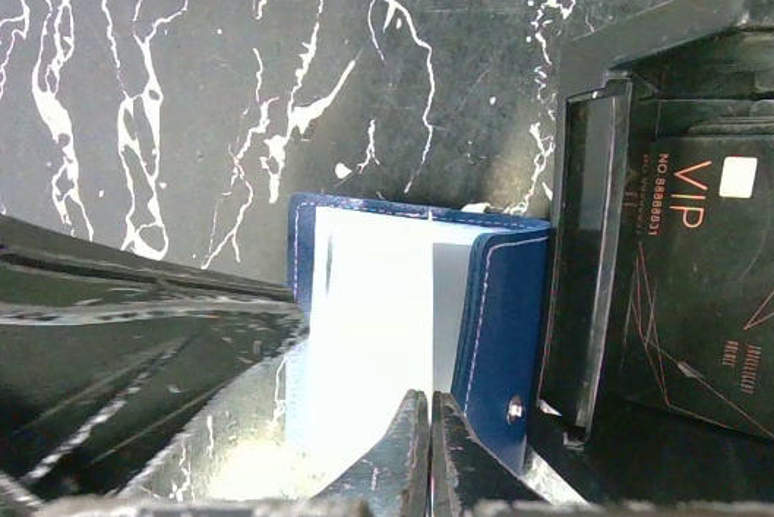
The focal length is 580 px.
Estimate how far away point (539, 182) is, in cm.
19.7
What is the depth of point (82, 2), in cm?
24.7
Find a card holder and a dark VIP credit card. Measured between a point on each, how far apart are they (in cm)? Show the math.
Card holder: pixel (419, 296), depth: about 17.5 cm
Dark VIP credit card: pixel (741, 259), depth: about 16.7 cm
Difference across the image: about 9.5 cm
Depth difference = 17.5 - 16.7 = 0.8 cm
Total distance = sqrt(difference across the image^2 + depth difference^2) = sqrt(9.5^2 + 0.8^2) = 9.5 cm
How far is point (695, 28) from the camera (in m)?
0.113
